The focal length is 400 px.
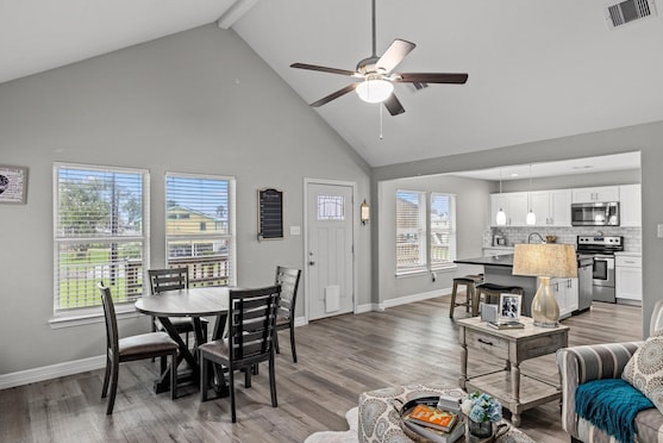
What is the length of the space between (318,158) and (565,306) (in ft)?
14.7

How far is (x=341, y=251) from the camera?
6.28 meters

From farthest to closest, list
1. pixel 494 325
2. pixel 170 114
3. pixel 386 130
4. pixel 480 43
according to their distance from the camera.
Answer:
1. pixel 386 130
2. pixel 170 114
3. pixel 480 43
4. pixel 494 325

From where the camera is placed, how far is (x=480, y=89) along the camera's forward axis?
4.30 metres

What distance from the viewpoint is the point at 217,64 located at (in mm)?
4928

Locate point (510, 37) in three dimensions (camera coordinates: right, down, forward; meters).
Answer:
(1.59, -1.64, 3.62)

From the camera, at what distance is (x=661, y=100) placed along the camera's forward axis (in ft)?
11.6

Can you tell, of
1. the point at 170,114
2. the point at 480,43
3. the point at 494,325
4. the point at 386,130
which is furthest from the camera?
the point at 386,130

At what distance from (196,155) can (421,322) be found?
3896mm

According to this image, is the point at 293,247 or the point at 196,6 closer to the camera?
the point at 196,6

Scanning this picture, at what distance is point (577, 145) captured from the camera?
4.30 meters

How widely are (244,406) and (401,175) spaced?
13.6ft

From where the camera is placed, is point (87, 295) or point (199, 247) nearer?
point (87, 295)

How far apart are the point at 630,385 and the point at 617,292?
600 centimetres

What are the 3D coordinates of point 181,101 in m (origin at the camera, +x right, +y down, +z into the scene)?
(-1.73, -1.38, 4.62)

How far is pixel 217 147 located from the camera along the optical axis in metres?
4.94

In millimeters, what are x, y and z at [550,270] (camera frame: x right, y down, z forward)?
(1600, 362, 2938)

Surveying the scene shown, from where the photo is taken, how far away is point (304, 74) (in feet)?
17.3

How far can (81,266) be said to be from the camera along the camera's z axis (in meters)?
4.01

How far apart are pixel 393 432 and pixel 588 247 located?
7.54 m

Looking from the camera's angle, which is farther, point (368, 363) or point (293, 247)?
point (293, 247)

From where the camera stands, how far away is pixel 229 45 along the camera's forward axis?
16.5ft

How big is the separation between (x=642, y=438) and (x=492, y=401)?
0.81 m
